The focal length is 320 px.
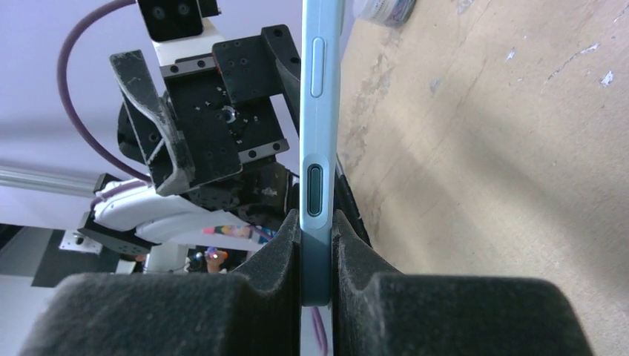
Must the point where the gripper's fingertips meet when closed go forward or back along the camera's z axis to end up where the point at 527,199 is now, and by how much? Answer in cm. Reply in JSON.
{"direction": "forward", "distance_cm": 3.7}

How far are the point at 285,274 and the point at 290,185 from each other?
1.227 ft

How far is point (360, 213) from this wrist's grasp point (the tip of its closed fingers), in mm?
267

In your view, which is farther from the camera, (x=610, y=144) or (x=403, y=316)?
(x=610, y=144)

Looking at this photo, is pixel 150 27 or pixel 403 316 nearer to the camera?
pixel 403 316

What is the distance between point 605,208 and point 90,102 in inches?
30.22

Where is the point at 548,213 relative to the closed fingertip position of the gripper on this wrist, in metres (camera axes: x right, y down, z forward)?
(0.125, 0.001, 0.023)

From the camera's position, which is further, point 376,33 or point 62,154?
point 62,154

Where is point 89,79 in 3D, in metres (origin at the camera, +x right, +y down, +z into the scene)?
(-0.431, -0.193, 0.593)

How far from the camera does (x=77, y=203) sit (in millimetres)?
908

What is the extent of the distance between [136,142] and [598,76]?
338mm

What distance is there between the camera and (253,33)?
58.8 centimetres

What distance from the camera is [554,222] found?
0.17m

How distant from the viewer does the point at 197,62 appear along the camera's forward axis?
0.799 feet

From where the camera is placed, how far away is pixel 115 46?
564 millimetres

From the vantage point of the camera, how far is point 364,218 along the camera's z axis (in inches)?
15.67

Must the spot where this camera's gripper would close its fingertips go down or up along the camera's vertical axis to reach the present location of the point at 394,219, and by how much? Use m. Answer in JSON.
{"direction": "down", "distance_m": 0.022}

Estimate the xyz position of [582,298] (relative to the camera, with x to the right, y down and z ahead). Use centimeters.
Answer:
(12.4, 5.4, 15.0)

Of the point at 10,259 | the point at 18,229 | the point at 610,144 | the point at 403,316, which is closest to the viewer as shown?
the point at 403,316

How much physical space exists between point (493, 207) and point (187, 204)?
1.138 feet

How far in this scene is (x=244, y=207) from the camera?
0.40 meters

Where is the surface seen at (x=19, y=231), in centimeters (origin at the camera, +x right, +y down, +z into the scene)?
(-280.5, 45.1, 296.7)

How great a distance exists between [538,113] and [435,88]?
0.12 m

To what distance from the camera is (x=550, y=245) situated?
16.9cm

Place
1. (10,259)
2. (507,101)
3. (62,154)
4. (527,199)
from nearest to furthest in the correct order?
1. (527,199)
2. (507,101)
3. (62,154)
4. (10,259)

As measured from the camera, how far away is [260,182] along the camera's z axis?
41.3cm

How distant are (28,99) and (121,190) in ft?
1.16
